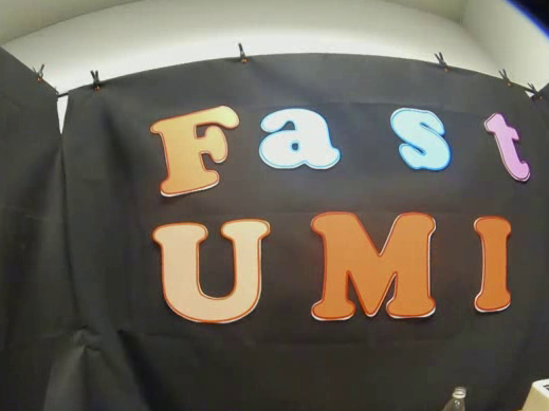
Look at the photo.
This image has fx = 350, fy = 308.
What's farther from the viewpoint: the point at (275, 269) or the point at (103, 26)? Answer in a sentence.
Seen from the camera, of the point at (275, 269) and the point at (103, 26) the further one is the point at (103, 26).
What's the depth to the point at (34, 157)? Use metres. A rough figure will do. Answer in a sentence.
Measured from the camera, the point at (34, 157) is 0.84 metres away.
Depth estimate for the point at (334, 234), please. Use metres. A rough figure will do. Answer in a sentence.
The camera is separated from the point at (334, 234) by 0.89 metres.
Where along the depth axis is the point at (249, 370), counting from the camera? Use metres. A rough figure will do. Answer in a sentence.
From where the picture was taken, the point at (249, 370) is about 0.82 metres away.
